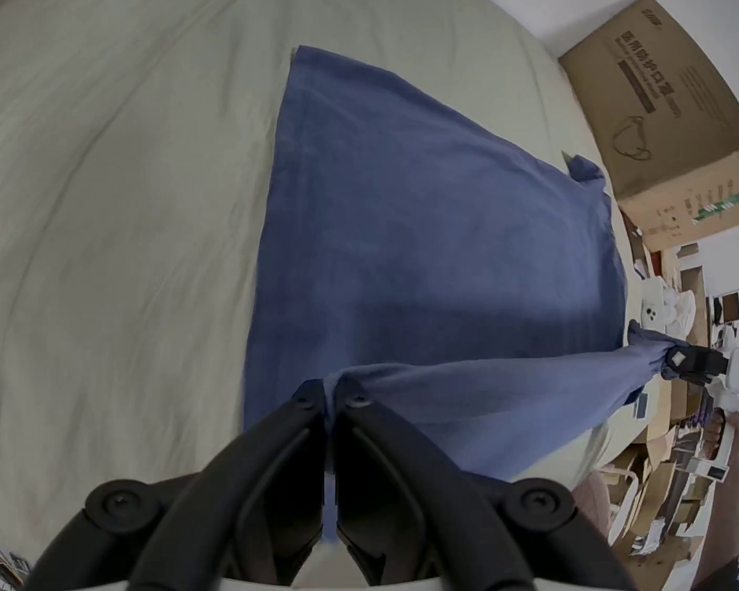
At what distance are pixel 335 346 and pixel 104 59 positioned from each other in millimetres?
295

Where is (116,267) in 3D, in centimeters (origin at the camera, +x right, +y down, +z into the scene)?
(-14.2, -1.2, 12.8)

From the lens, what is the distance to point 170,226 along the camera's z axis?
14.5cm

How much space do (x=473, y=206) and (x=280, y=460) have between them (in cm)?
26.7

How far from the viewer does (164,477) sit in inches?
4.93

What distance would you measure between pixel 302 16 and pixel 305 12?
0.01 m

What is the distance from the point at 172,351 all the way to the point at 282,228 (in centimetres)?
10.0

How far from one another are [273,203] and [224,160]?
1.77 inches

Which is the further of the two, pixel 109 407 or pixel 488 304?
pixel 488 304

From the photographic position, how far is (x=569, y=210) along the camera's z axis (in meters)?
0.39

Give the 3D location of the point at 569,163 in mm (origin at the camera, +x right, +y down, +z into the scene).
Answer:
(369, -220, 429)

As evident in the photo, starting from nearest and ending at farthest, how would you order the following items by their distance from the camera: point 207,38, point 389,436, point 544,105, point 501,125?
1. point 389,436
2. point 207,38
3. point 501,125
4. point 544,105

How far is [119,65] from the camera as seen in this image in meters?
0.13

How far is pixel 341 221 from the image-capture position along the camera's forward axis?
199 mm

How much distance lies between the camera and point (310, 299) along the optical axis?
18.2 centimetres

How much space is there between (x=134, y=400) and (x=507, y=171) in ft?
1.32

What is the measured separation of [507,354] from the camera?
0.858 ft

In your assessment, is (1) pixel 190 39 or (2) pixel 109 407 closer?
(2) pixel 109 407

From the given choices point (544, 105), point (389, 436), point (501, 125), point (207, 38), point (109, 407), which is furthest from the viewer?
point (544, 105)

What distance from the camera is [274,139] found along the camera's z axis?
18.3 centimetres

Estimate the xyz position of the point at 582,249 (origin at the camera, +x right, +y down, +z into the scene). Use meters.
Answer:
(0.332, -0.059, 0.388)

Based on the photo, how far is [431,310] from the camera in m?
0.23

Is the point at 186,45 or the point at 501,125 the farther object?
the point at 501,125
